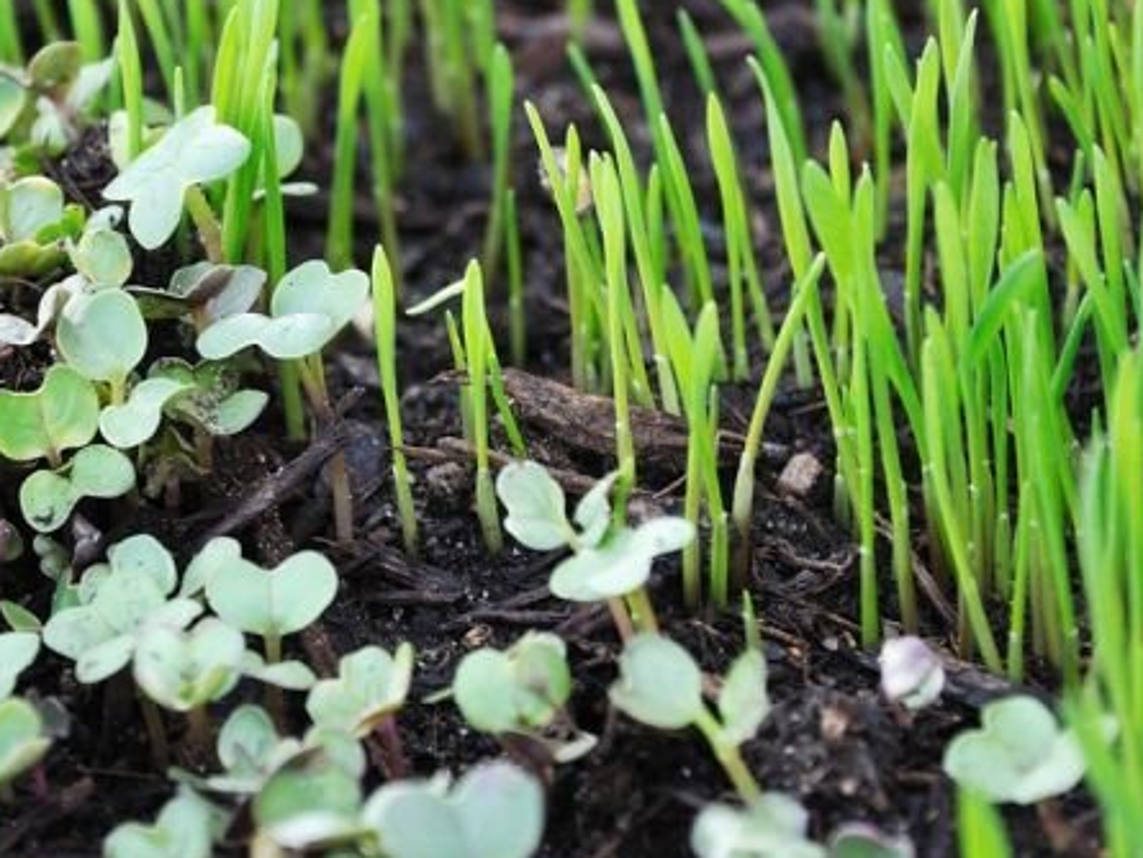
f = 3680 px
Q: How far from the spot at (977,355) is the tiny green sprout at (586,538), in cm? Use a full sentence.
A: Going straight from the tiny green sprout at (586,538) to the spot at (977,355) covers 4.7cm.
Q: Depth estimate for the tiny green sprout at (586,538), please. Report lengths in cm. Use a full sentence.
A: Along the camera's viewing axis, the tiny green sprout at (586,538) is 40.1cm out.
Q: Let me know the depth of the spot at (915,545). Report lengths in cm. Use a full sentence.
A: From where the picture was taken, the spot at (915,545) is about 44.3cm away.
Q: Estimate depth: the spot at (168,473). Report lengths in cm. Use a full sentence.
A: By my estimate, the spot at (168,473) is 42.9cm from the camera.
